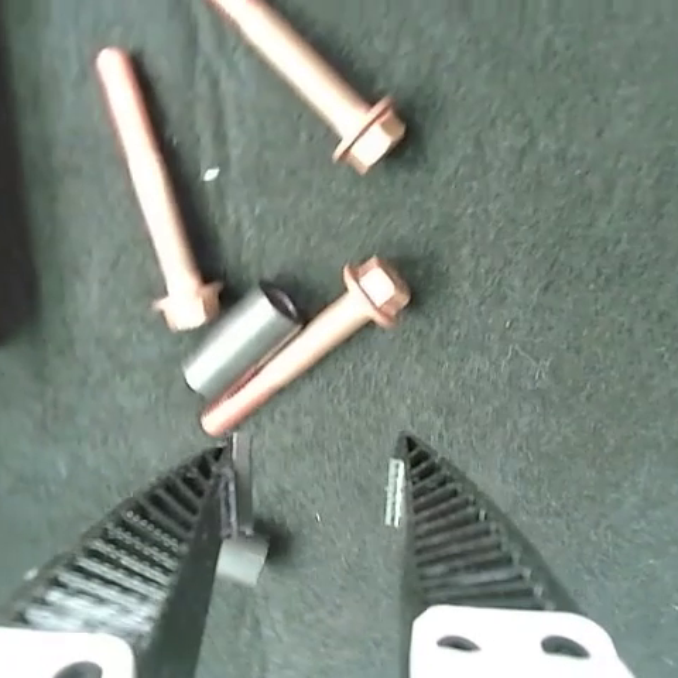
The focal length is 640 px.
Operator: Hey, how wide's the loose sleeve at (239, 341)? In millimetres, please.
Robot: 17
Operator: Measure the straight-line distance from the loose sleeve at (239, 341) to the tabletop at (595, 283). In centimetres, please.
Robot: 9.4
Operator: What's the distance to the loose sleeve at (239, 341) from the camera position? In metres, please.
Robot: 0.166
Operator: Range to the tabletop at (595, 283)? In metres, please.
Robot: 0.168
